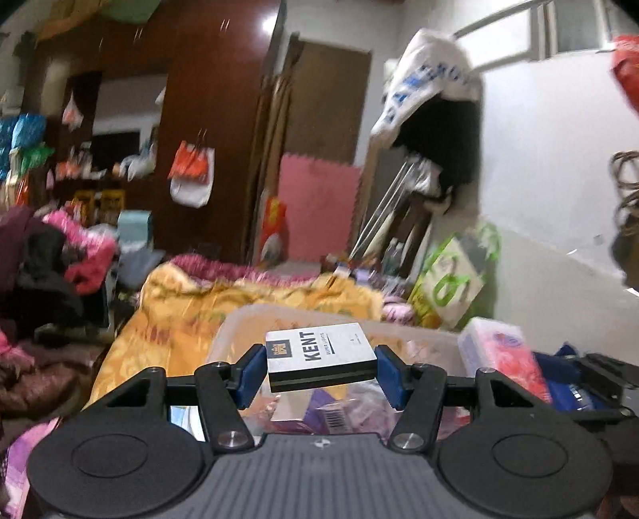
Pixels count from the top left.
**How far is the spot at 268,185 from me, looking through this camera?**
The spot at 268,185 sits about 2481 millimeters away.

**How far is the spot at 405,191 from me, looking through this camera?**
The spot at 405,191 sits about 1665 millimeters away.

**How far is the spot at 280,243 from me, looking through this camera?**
The spot at 280,243 sits about 2645 millimeters away.

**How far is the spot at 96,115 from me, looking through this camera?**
The spot at 96,115 sits about 2085 millimeters away.

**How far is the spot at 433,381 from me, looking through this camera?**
The spot at 433,381 sits about 94 millimeters away.

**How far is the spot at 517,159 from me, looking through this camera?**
The spot at 517,159 sits about 840 millimeters away.

